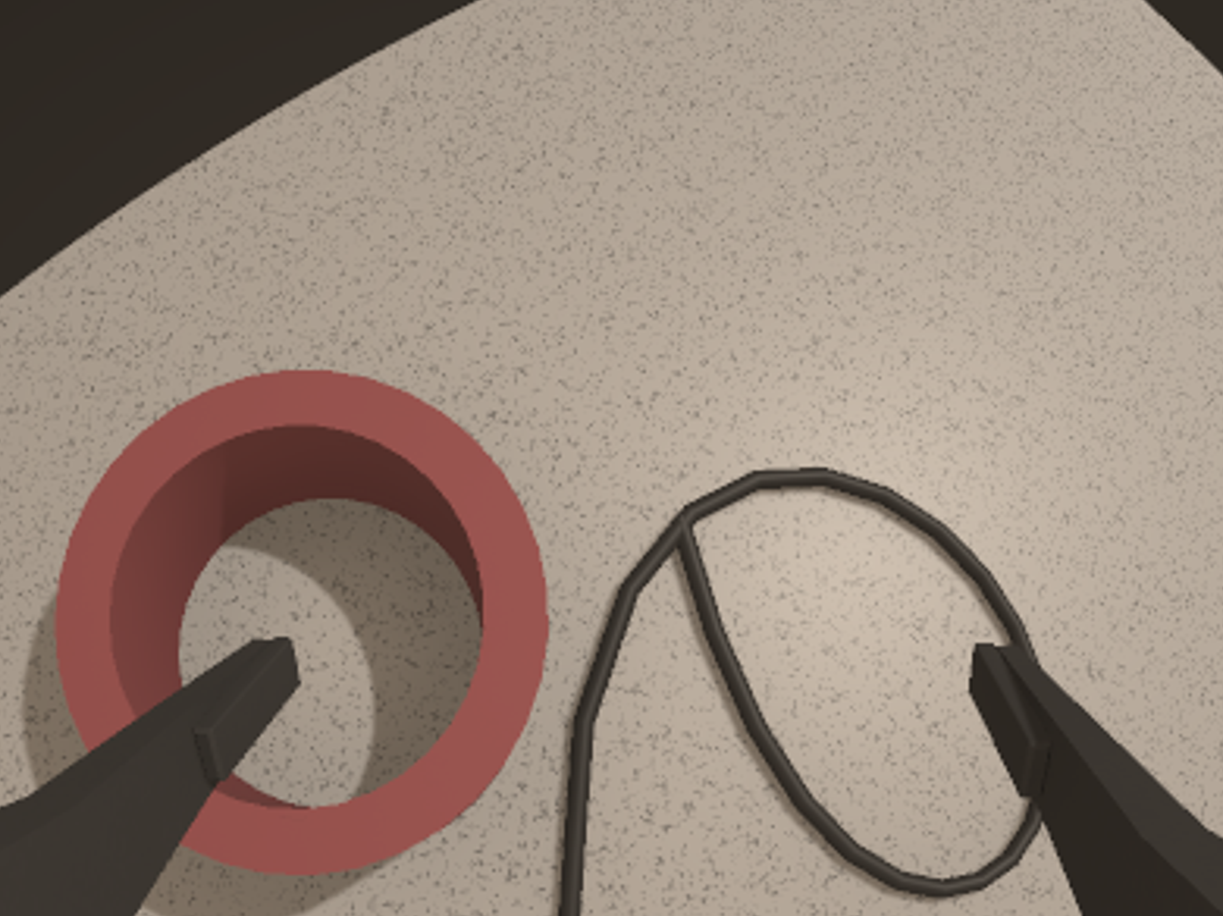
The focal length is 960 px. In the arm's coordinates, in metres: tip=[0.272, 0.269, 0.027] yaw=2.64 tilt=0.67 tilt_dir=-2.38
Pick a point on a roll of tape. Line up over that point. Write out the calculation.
Roll of tape: at (236, 484)
Spot straight below the gripper: (547, 742)
Gap right in the image ≈ -0.075 m
Gap up in the image ≈ 0.050 m
Image right, in the arm's axes = (cos(yaw), sin(yaw)) = (cos(2.64), sin(2.64)) = (-0.877, 0.481)
Image up, in the arm's axes = (-sin(yaw), cos(yaw)) = (-0.481, -0.877)
Move = gap right · image right + gap up · image up = -0.075 · (-0.877, 0.481) + 0.050 · (-0.481, -0.877) = (0.042, -0.080) m
New position = tip + move = (0.272, 0.269) + (0.042, -0.080) = (0.314, 0.189) m
Length of the move = √(0.042² + (-0.080)²) = 0.090 m
Lined up already (within 0.02 m)? 0.090 ≥ 0.02, so no
